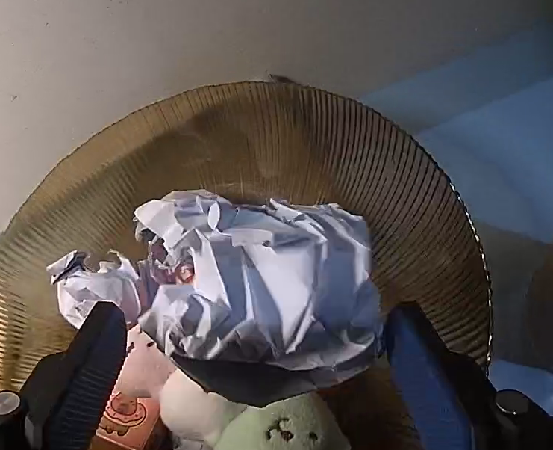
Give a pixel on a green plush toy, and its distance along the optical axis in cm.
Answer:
(285, 444), 15.6 cm

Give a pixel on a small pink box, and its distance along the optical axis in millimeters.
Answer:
[127, 415], 219 millimeters

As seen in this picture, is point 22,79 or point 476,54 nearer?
point 22,79

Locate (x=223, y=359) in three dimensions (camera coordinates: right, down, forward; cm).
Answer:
(-1.3, 3.4, 11.3)

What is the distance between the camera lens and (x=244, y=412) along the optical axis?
169 mm

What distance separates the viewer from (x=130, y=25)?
23.6 cm

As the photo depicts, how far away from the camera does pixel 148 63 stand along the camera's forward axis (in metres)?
0.260

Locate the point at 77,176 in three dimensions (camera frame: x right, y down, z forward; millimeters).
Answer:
(-126, -29, 271)

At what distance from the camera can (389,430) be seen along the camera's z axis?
182 millimetres

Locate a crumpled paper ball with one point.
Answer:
[269,280]

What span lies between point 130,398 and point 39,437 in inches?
6.68

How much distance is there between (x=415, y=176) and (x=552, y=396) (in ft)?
0.440

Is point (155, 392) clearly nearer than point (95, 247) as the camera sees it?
Yes

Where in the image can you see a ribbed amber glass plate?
[434,199]

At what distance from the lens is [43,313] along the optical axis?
259 millimetres

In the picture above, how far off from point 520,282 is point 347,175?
4.52 inches

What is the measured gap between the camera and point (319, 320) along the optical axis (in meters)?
0.111

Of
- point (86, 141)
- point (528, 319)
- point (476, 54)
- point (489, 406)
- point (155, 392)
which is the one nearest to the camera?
point (489, 406)

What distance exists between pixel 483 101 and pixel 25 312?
13.32 inches

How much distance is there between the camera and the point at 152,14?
0.235 m

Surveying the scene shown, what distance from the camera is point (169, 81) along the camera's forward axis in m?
0.274
